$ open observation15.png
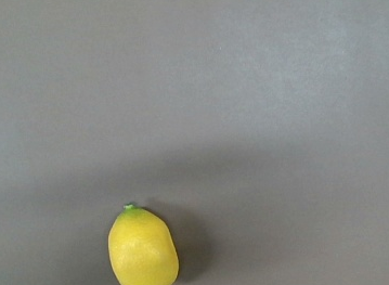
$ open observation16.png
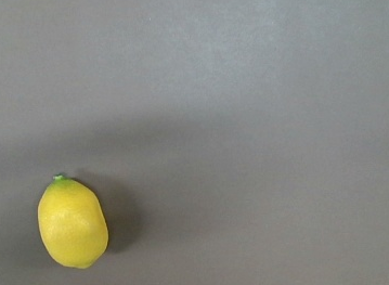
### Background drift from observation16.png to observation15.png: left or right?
right

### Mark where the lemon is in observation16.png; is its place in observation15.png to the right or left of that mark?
right

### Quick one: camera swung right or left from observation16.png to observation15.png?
left

